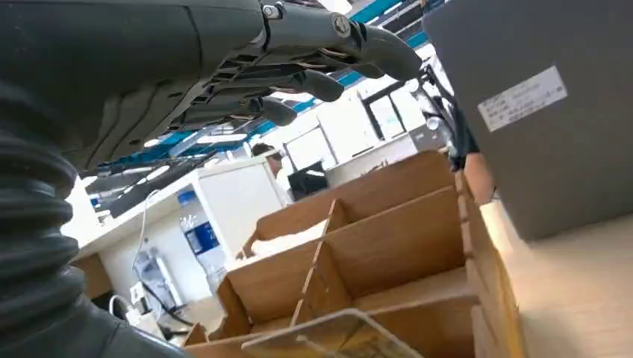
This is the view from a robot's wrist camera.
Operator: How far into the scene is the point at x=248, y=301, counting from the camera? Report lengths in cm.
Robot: It's 30.5 cm away.
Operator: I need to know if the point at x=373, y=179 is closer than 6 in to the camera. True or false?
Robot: False
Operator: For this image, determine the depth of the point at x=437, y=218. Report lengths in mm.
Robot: It's about 227 mm away.
